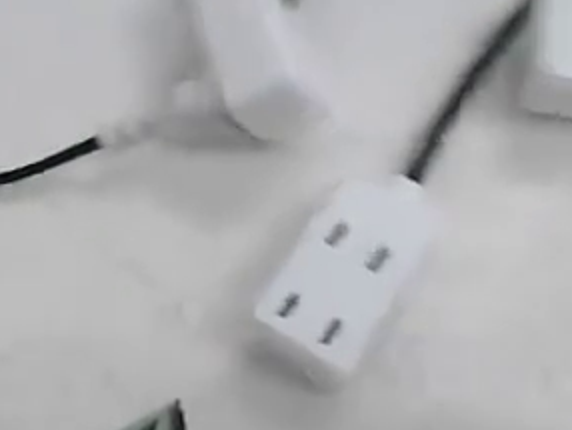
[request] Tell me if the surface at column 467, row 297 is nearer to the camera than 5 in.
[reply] Nope.
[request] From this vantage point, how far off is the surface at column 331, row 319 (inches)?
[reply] 9.1 in.
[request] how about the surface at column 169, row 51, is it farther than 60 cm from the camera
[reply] Nope.
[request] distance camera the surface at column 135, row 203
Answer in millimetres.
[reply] 253 mm.
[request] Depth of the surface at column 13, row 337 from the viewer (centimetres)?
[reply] 24.5 cm.
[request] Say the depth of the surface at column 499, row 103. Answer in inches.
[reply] 9.7 in.
